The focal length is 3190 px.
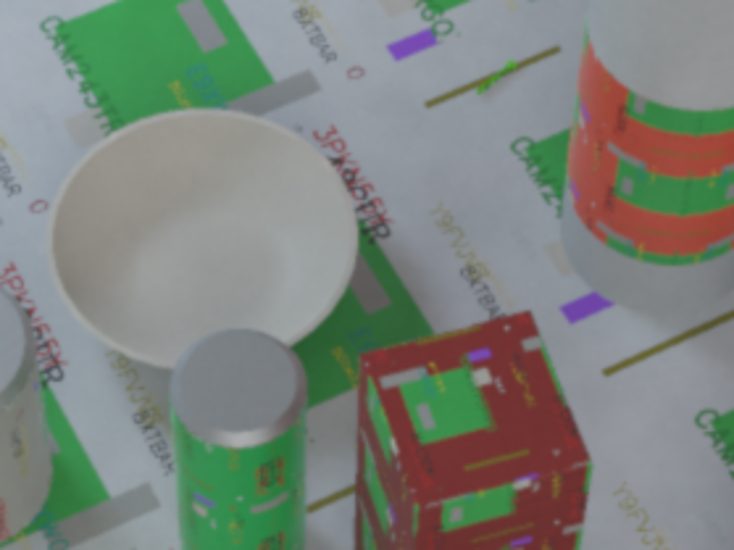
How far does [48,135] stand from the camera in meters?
1.451

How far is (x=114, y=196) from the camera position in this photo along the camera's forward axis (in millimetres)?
1415

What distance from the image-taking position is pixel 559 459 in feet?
3.807

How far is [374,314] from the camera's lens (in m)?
1.402

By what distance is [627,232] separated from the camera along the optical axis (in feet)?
4.457

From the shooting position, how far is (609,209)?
1.354m

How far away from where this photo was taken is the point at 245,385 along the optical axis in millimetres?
1226

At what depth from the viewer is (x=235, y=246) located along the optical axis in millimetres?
1415
